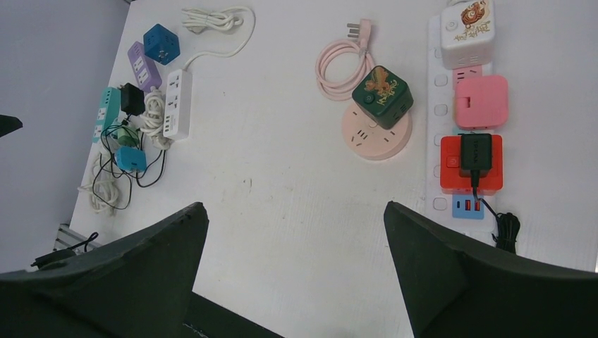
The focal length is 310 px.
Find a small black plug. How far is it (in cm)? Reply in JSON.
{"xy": [477, 154], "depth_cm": 27.3}
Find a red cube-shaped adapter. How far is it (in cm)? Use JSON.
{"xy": [451, 170], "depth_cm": 32.2}
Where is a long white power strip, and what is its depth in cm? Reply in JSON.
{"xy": [438, 80], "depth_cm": 40.4}
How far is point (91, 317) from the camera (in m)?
0.066
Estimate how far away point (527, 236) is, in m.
0.347
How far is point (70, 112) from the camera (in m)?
0.871
